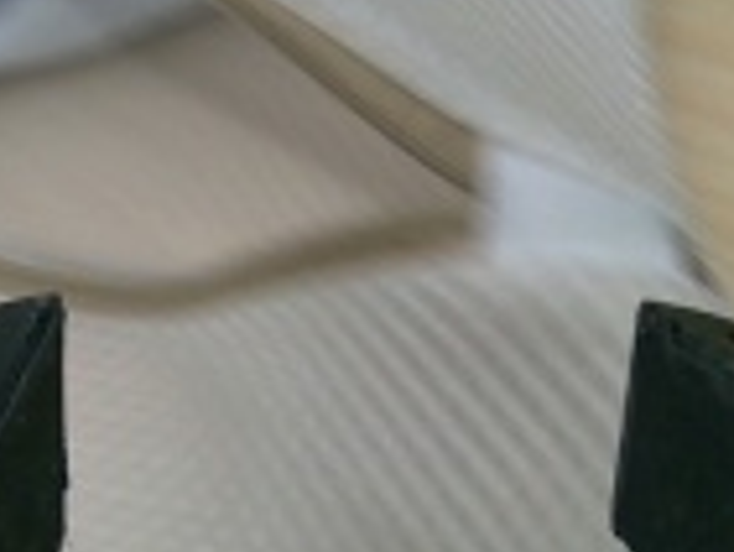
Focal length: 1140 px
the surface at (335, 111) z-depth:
0.19m
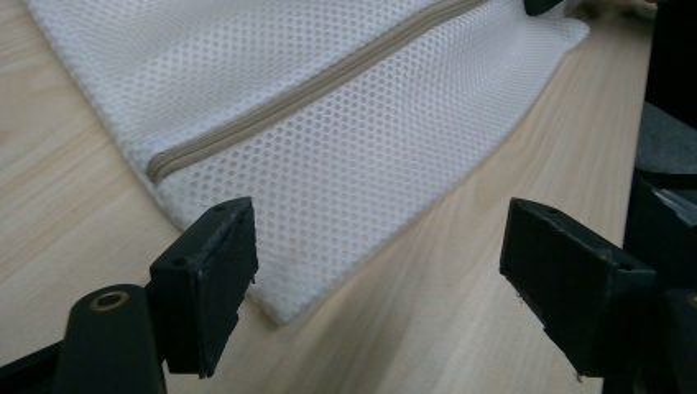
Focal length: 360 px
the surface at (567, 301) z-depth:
0.07m
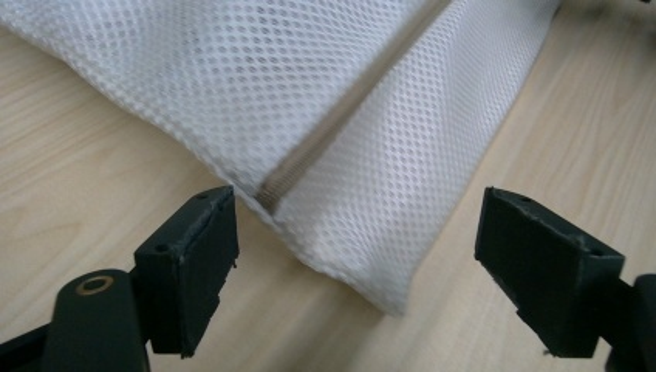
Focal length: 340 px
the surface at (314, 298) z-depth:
0.13m
